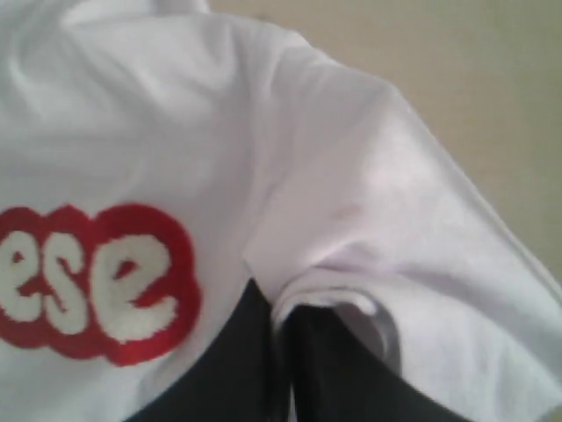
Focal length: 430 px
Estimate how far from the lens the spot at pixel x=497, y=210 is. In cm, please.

17.1 centimetres

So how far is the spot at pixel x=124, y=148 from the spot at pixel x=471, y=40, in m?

0.146 metres

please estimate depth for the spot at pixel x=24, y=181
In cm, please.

19.0 centimetres

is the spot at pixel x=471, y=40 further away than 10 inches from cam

no

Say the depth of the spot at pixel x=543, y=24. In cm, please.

16.6 centimetres

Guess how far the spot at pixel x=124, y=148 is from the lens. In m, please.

0.182 metres

